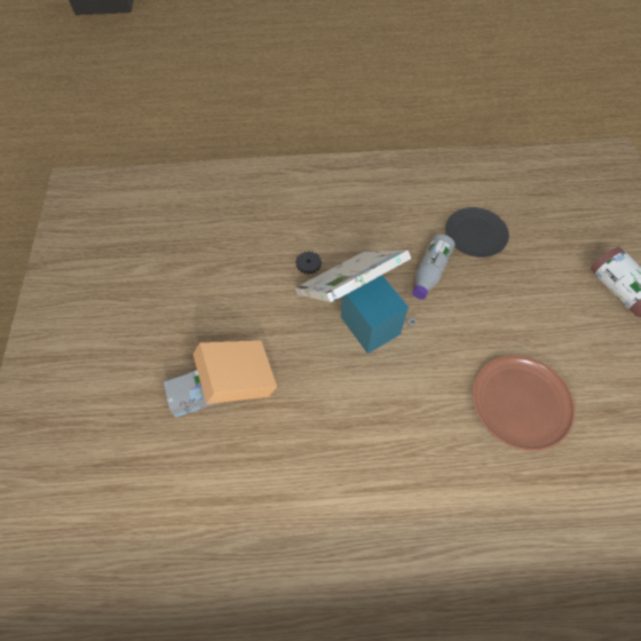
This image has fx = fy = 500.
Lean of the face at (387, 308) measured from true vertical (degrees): 90
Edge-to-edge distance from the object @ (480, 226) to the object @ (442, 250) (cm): 0.9
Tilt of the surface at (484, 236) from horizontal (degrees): 0
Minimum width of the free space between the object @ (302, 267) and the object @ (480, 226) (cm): 28.4
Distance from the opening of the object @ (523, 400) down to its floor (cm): 1.1
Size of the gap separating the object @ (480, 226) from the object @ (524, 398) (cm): 23.4
